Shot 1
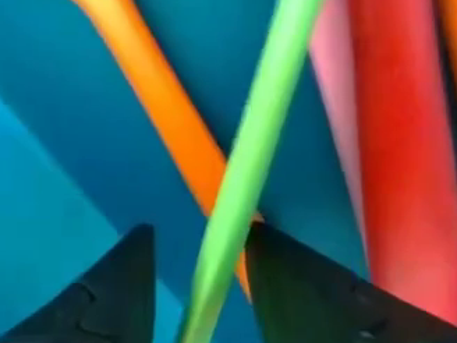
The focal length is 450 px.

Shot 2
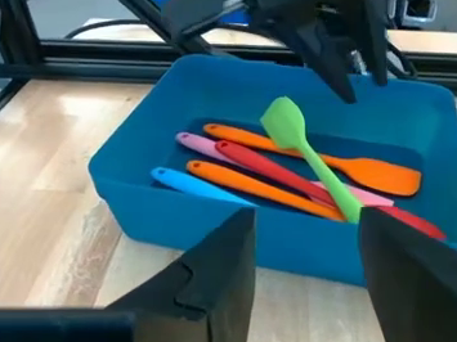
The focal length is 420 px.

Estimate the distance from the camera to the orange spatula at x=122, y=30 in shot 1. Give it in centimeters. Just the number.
10.7
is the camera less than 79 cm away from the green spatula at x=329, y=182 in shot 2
Yes
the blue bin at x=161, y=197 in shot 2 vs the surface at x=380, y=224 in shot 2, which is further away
blue bin at x=161, y=197 in shot 2
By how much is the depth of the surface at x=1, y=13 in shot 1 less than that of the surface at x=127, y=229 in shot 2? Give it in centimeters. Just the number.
20.2
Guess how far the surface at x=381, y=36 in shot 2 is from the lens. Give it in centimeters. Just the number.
23.6
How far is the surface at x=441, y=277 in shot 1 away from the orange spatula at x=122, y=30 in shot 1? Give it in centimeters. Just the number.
9.2
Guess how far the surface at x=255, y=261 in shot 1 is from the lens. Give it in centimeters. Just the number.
9.9
